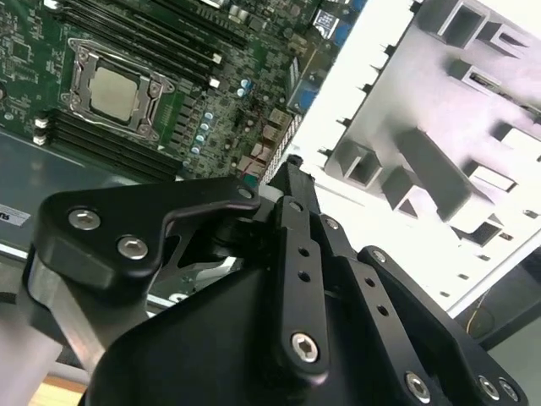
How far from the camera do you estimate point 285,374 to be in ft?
0.20

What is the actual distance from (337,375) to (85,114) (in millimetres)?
358

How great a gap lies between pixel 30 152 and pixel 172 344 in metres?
0.38

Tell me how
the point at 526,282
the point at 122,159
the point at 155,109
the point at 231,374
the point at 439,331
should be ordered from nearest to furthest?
the point at 231,374 < the point at 439,331 < the point at 155,109 < the point at 122,159 < the point at 526,282

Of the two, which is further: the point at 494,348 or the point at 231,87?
the point at 494,348

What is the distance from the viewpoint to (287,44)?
302 millimetres

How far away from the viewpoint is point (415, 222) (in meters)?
0.42

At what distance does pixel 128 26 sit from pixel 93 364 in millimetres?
312

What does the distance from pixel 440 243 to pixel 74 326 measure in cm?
45.8

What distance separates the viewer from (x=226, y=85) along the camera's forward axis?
1.057 ft

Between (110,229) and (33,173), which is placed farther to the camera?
(33,173)

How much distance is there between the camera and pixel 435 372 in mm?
91

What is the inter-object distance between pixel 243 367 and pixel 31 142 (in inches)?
15.68

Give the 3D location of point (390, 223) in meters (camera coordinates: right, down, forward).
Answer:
(0.154, 0.030, 0.425)

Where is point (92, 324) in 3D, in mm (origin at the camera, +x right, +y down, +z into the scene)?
(-35, 25, 66)

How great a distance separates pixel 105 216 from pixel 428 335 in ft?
0.31

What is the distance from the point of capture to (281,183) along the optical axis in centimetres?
15.5

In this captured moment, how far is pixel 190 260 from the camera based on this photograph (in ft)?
0.36

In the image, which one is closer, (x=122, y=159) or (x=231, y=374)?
(x=231, y=374)

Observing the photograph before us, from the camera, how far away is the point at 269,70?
0.32 m

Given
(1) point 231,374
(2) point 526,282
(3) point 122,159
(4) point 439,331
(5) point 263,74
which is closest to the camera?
(1) point 231,374

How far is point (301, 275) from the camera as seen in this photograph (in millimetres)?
88

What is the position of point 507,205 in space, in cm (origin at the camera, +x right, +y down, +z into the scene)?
(29.2, 0.7, 40.6)
